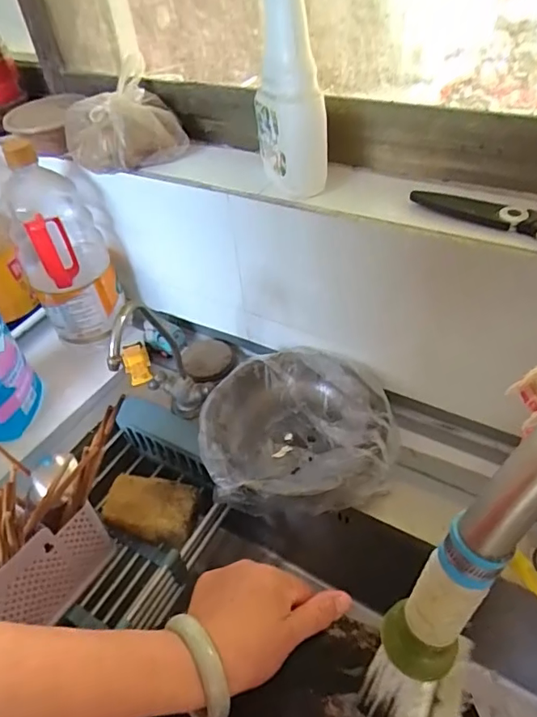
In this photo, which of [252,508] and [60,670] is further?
[252,508]

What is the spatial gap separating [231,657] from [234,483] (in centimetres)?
19.0

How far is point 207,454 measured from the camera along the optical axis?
0.531 m

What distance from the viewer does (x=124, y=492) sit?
2.002 feet

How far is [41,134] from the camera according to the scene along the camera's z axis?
66.5 cm

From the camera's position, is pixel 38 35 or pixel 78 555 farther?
pixel 38 35

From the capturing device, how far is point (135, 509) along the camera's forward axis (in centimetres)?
59.2

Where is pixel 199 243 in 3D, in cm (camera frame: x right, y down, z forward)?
(-8.9, -14.8, 65.1)

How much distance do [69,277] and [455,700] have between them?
0.622 m

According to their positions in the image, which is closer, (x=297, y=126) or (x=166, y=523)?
(x=297, y=126)

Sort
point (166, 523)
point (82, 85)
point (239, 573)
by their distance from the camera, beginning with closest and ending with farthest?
point (239, 573), point (166, 523), point (82, 85)

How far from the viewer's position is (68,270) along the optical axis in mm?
677

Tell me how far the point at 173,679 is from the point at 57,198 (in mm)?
578

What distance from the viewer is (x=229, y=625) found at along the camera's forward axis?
33.9 centimetres

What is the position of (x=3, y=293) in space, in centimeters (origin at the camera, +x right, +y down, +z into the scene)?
(-41.3, -10.2, 78.6)

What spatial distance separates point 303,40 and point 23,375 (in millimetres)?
516

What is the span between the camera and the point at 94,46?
70.4cm

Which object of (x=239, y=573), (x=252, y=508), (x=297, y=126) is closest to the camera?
(x=239, y=573)

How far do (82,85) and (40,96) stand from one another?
0.222ft

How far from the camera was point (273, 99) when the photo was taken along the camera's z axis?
0.472 metres

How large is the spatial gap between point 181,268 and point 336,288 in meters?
0.244

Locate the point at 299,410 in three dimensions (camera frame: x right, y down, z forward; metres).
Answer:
(0.038, 0.064, 0.617)

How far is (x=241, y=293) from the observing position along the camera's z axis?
649 mm
